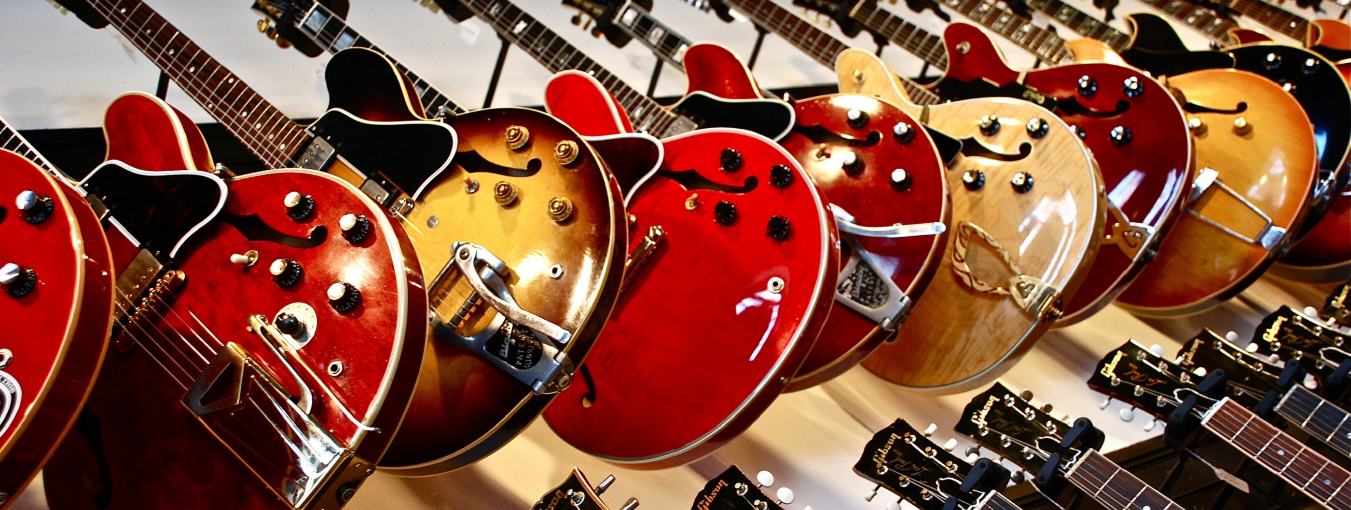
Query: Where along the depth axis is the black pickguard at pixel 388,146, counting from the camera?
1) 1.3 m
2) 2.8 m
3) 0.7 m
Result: 1
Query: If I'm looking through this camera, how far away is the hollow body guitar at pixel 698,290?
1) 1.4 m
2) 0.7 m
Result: 1
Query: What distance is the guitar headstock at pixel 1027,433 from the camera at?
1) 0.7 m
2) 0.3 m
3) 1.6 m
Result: 3
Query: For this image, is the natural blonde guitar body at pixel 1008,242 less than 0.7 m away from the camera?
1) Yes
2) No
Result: 2
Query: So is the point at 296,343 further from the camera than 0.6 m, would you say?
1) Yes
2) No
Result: 1
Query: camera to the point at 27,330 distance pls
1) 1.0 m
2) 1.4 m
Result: 1
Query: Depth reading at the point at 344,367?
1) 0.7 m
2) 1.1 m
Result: 2
